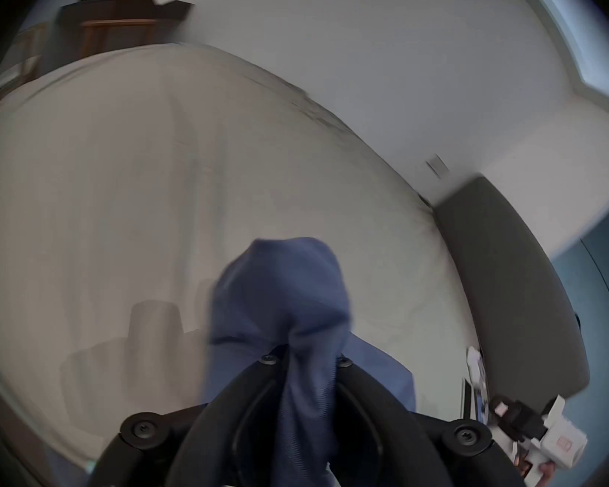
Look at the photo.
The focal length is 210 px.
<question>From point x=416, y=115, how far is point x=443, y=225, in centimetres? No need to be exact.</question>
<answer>Best guess: 75 cm.</answer>
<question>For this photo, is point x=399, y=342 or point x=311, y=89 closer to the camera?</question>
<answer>Point x=399, y=342 sits closer.</answer>
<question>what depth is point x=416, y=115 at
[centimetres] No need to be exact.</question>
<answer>It's about 103 cm away.</answer>
